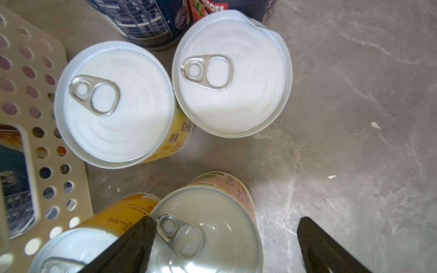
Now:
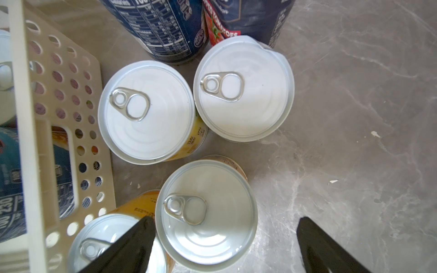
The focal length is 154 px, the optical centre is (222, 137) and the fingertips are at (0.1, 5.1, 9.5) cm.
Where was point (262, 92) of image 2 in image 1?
[254, 79]
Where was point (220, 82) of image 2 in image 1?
[204, 67]
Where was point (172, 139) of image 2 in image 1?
[149, 137]
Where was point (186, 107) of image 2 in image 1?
[165, 99]
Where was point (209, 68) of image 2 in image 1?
[191, 50]
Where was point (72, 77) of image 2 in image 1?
[26, 64]
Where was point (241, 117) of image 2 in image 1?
[230, 109]
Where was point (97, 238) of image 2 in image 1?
[63, 257]
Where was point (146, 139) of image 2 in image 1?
[117, 137]
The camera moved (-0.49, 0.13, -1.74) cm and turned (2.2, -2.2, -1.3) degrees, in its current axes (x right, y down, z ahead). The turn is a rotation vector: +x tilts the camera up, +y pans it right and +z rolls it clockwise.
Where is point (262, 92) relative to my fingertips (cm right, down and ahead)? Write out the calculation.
Same point in image 1: (254, 79)
Lens distortion: small
Corrected for the turn = (254, 79) rotated by (-2.2, 2.2, 1.3) degrees = (261, 86)
Disparity in y = 86 - 92 = -6 px, too small to triangulate
Estimated depth ≈ 11.7 cm
Right of the camera ≈ 3.0 cm
Down from the camera ≈ -3.2 cm
From the fingertips = (right, down, depth) - fingertips = (3.0, -3.2, 11.7) - (0.1, 5.1, 9.5) = (2.9, -8.3, 2.2) cm
If I closed now, would that point be between the fingertips? no
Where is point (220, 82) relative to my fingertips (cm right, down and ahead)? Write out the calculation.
Same point in image 1: (204, 67)
Lens distortion: small
Corrected for the turn = (204, 67) rotated by (-2.2, 2.2, 1.3) degrees = (212, 74)
Disparity in x = 212 - 220 = -8 px, too small to triangulate
Estimated depth ≈ 11.8 cm
Right of the camera ≈ -0.2 cm
Down from the camera ≈ -3.9 cm
From the fingertips = (right, down, depth) - fingertips = (-0.2, -3.9, 11.8) - (0.1, 5.1, 9.5) = (-0.3, -9.0, 2.3) cm
If I closed now, would that point be between the fingertips? no
